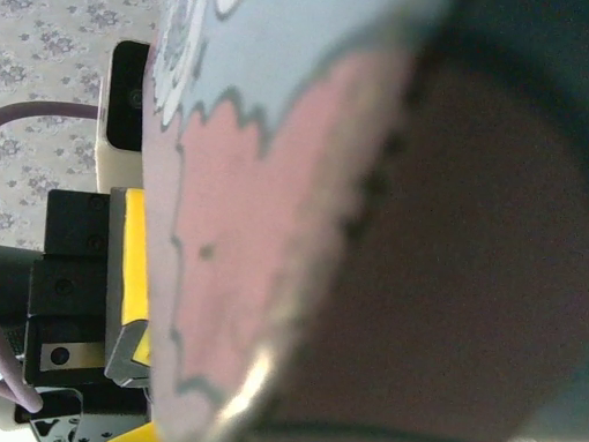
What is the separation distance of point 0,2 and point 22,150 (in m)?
0.23

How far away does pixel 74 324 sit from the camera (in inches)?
5.19

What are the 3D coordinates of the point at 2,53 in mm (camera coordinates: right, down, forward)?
(-451, -260, 669)

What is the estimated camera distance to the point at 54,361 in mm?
129

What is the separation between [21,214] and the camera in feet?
2.23

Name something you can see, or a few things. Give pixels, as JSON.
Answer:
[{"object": "tin", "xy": [276, 240]}]

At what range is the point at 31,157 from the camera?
0.69m

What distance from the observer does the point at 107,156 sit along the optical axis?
14.7 centimetres

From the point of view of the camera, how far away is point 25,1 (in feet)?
2.23

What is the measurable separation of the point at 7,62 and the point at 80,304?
0.71m

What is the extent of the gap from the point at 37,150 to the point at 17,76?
0.12m

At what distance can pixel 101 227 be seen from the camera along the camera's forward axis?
0.14 metres

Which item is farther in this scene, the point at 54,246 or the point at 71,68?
the point at 71,68

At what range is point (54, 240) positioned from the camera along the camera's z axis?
13.5cm

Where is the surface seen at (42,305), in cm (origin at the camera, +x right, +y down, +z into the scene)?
(-7.5, 2.5, 12.8)
